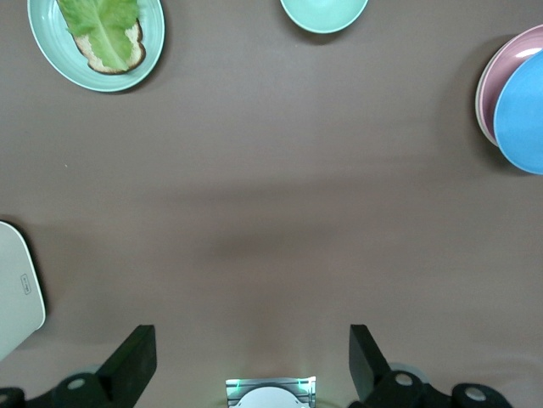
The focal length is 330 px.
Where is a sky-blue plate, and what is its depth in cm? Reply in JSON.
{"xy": [47, 25], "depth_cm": 50.1}
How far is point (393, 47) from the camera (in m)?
0.531
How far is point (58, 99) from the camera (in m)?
0.543
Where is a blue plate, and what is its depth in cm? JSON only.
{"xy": [519, 106], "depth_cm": 55.2}
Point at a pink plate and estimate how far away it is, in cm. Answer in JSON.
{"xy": [527, 44], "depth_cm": 52.0}
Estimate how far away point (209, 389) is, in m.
0.713
